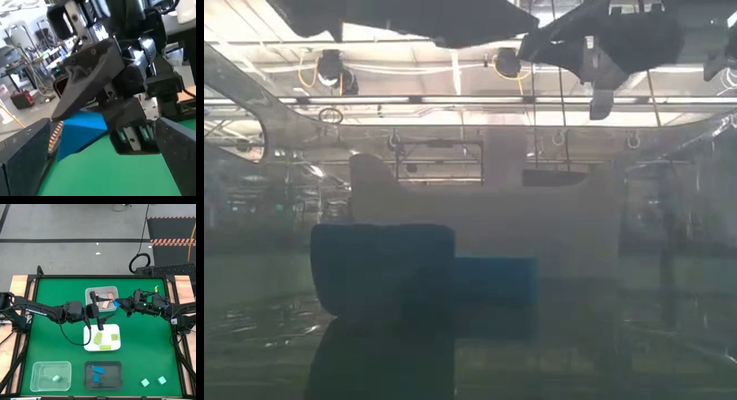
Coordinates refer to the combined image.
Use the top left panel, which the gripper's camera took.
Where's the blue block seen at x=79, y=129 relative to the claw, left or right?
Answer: It's left for the blue block seen at x=79, y=129.
